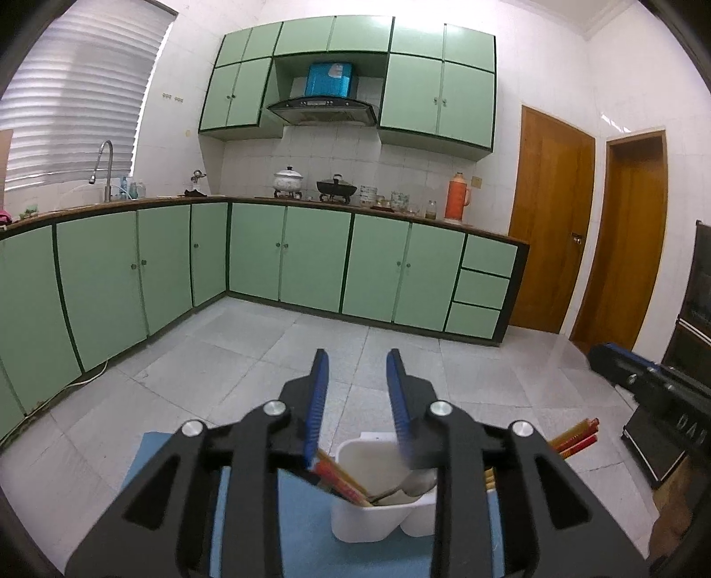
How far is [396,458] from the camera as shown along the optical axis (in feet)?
0.687

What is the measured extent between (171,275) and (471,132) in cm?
208.2

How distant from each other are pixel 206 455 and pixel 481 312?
1904 millimetres

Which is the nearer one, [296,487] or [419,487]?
[419,487]

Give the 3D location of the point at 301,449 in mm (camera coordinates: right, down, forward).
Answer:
(-16, 45, 68)

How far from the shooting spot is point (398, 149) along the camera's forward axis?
2.007 metres

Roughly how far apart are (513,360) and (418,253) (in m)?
1.002

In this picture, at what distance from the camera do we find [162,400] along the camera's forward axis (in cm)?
87.1

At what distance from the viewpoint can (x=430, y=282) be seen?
1.744 m

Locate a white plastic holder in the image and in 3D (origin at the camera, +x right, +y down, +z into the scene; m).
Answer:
(378, 520), at (0.017, 0.189, 0.168)

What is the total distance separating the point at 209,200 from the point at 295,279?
0.833m

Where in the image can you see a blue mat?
(311,534)

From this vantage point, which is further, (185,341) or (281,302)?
(281,302)

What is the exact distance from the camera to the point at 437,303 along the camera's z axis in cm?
177.4

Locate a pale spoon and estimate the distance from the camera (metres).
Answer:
(416, 483), 0.178 metres

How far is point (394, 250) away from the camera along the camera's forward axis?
171.8 centimetres

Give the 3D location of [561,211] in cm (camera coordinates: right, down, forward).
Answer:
(185.1, -73.6, 190.0)

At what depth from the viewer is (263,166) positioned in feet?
7.237

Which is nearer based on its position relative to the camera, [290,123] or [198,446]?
[198,446]

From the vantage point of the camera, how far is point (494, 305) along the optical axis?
1709mm
